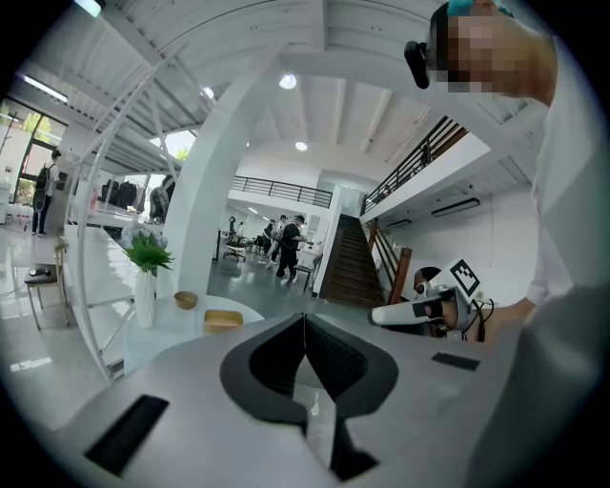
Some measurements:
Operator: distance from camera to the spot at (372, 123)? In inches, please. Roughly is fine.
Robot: 150 in
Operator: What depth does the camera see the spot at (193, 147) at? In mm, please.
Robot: 622 mm
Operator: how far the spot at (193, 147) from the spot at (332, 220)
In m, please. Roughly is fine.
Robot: 2.21 m
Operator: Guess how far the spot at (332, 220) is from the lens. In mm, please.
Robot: 2509 mm
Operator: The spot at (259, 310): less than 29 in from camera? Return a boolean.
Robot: false
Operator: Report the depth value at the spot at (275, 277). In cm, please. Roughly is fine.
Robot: 302 cm
